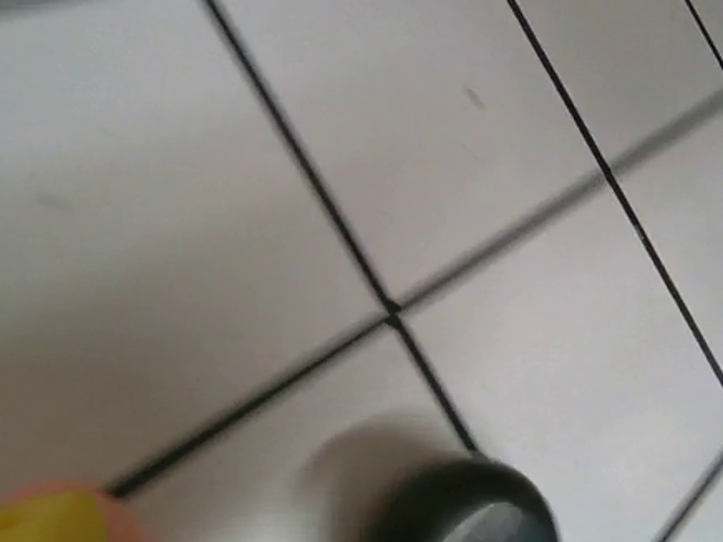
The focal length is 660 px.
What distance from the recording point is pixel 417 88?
7.44 inches

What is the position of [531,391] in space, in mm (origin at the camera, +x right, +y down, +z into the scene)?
(47, 34, 179)

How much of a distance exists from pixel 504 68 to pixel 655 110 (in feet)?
0.23

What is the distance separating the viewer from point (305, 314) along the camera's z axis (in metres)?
0.16

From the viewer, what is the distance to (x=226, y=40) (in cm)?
16.6

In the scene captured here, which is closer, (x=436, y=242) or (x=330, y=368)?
(x=330, y=368)

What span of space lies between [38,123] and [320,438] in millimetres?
90

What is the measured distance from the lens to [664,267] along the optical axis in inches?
8.52

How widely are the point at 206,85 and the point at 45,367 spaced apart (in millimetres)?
74

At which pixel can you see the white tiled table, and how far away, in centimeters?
(300, 138), 16.8 centimeters

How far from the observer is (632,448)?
0.621ft

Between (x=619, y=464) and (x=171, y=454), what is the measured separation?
0.414 feet

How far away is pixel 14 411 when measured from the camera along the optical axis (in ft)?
0.41

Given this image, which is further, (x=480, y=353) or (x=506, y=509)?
(x=480, y=353)

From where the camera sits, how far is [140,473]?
0.434 ft

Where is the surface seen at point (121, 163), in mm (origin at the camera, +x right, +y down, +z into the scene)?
(-52, -23, 147)

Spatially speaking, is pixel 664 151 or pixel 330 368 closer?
pixel 330 368

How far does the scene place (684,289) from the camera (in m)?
0.22
